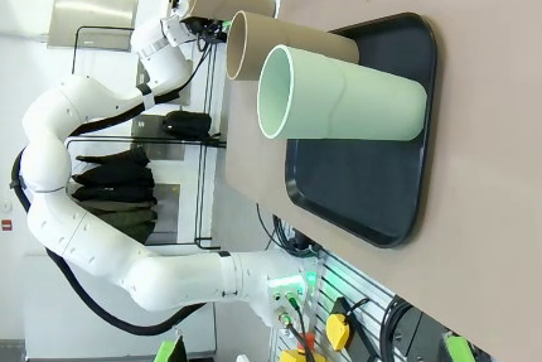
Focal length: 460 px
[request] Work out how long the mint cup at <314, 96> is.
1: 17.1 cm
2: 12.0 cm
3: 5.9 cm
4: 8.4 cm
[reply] 1
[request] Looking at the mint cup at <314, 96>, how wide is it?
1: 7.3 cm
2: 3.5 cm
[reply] 1
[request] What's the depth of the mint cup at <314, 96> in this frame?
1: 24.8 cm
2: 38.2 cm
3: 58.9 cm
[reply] 2
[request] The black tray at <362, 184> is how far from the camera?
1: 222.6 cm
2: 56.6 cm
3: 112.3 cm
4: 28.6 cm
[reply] 2
